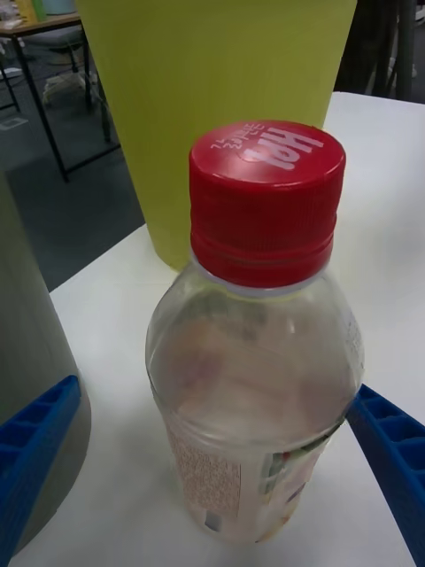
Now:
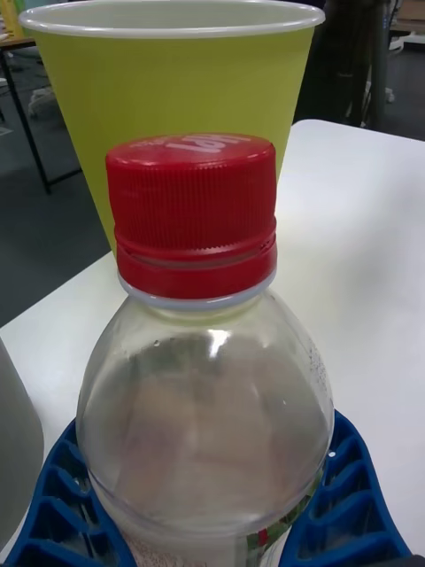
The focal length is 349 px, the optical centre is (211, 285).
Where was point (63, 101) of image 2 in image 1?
[103, 61]
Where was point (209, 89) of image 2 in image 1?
[259, 36]
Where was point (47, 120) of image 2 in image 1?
[61, 109]
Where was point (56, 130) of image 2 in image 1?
[70, 118]
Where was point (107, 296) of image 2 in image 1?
[142, 269]
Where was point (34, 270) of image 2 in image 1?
[56, 257]
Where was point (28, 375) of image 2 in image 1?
[70, 345]
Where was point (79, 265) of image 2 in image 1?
[98, 251]
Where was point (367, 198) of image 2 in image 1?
[400, 168]
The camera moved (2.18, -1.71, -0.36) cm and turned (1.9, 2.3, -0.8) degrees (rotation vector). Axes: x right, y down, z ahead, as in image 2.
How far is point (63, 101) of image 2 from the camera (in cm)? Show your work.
In image 1: (103, 61)
Lens distortion: small
Without the rotation = (103, 61) rotated by (-1.9, -2.3, 0.8) degrees = (93, 73)
Shift in x = 93 − 63 = 30 px
Pixels from centre = 93 − 211 = -118 px
Depth = (focal length × move right − pixels from centre × move ahead) ÷ shift = (349 × 2.18 − (-118) × (-0.36)) ÷ 30 = (760.82 − 42.48) ÷ 30 = 718.34 ÷ 30 = 23.9 cm
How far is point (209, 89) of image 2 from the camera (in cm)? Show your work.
In image 1: (259, 36)
Lens distortion: small
Without the rotation = (259, 36) rotated by (-1.9, -2.3, 0.8) degrees = (247, 55)
Shift in x = 247 − 209 = 38 px
Pixels from centre = 247 − 211 = 36 px
Depth = (focal length × move right − pixels from centre × move ahead) ÷ shift = (349 × 2.18 − 36 × (-0.36)) ÷ 38 = (760.82 − (-12.96)) ÷ 38 = 773.78 ÷ 38 = 20.4 cm
